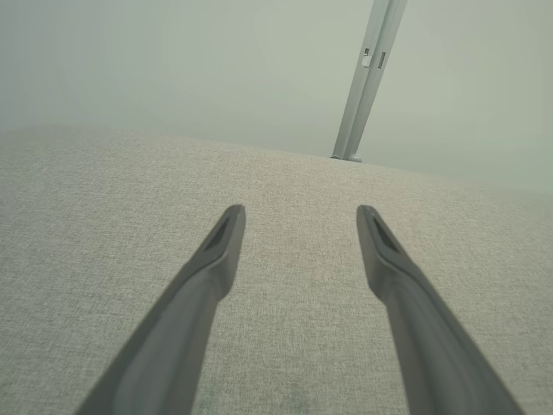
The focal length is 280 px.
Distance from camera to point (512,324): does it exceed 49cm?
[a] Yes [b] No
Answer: b
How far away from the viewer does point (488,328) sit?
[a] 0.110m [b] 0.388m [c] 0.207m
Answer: c
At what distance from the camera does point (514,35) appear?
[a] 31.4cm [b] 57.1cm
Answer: b
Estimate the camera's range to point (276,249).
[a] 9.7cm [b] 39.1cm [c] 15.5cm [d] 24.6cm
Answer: d
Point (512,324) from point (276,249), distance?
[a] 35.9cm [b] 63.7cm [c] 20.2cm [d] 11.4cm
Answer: c
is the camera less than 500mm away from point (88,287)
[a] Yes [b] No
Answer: a
